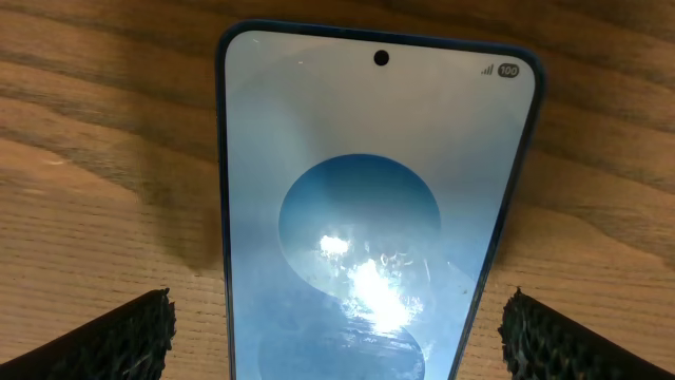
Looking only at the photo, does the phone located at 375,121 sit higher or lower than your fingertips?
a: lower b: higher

b: higher

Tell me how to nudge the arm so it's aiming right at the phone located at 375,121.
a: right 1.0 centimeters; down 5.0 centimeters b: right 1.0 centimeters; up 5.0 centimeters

b: right 1.0 centimeters; up 5.0 centimeters

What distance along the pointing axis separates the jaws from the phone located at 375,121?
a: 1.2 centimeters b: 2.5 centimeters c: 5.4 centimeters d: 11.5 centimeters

a: 1.2 centimeters

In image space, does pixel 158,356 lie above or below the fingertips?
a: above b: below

b: below

